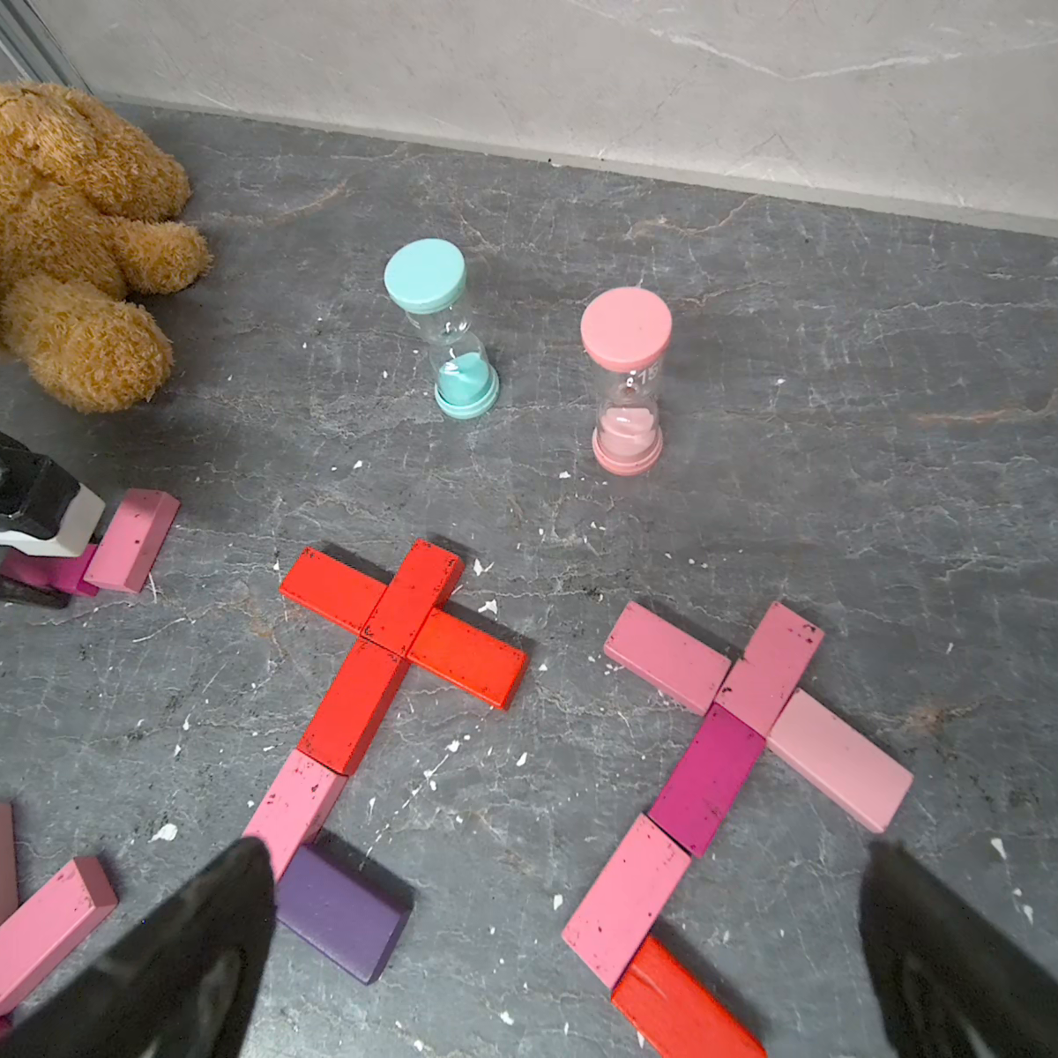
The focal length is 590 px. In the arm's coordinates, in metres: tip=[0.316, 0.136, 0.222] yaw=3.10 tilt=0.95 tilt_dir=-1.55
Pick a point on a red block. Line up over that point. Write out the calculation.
Red block: pixel (344, 725)
Going straight down, the gripper lands at: (615, 865)
Offset right in the image ≈ -0.138 m
Offset up in the image ≈ 0.058 m
Image right, in the arm's axes = (cos(yaw), sin(yaw)) = (cos(3.10), sin(3.10)) = (-0.999, 0.042)
Image up, in the arm's axes = (-sin(yaw), cos(yaw)) = (-0.042, -0.999)
Move = offset right × image right + offset up × image up = -0.138 × (-0.999, 0.042) + 0.058 × (-0.042, -0.999) = (0.135, -0.064) m
Target = tip + move = (0.316, 0.136) + (0.135, -0.064) = (0.451, 0.072) m
Distance to move = √(0.135² + (-0.064)²) = 0.149 m
Lined up before moving (within 0.02 m)? 0.149 ≥ 0.02, so no
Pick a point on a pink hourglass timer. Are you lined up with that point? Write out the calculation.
Pink hourglass timer: pixel (626, 317)
Going straight down, the gripper lands at: (615, 865)
Offset right in the image ≈ 0.013 m
Offset up in the image ≈ 0.219 m
Image right, in the arm's axes = (cos(yaw), sin(yaw)) = (cos(3.10), sin(3.10)) = (-0.999, 0.042)
Image up, in the arm's axes = (-sin(yaw), cos(yaw)) = (-0.042, -0.999)
Move = offset right × image right + offset up × image up = 0.013 × (-0.999, 0.042) + 0.219 × (-0.042, -0.999) = (-0.022, -0.218) m
Target = tip + move = (0.316, 0.136) + (-0.022, -0.218) = (0.294, -0.082) m
Distance to move = √((-0.022)² + (-0.218)²) = 0.219 m
Lined up (within 0.02 m)? 0.219 ≥ 0.02, so no
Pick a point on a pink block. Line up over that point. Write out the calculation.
Pink block: pixel (55, 920)
Going straight down, the gripper lands at: (615, 865)
Offset right in the image ≈ -0.268 m
Offset up in the image ≈ -0.024 m
Image right, in the arm's axes = (cos(yaw), sin(yaw)) = (cos(3.10), sin(3.10)) = (-0.999, 0.042)
Image up, in the arm's axes = (-sin(yaw), cos(yaw)) = (-0.042, -0.999)
Move = offset right × image right + offset up × image up = -0.268 × (-0.999, 0.042) + (-0.024) × (-0.042, -0.999) = (0.269, 0.013) m
Target = tip + move = (0.316, 0.136) + (0.269, 0.013) = (0.585, 0.149) m
Distance to move = √(0.269² + 0.013²) = 0.269 m
Lined up before moving (within 0.02 m)? 0.269 ≥ 0.02, so no
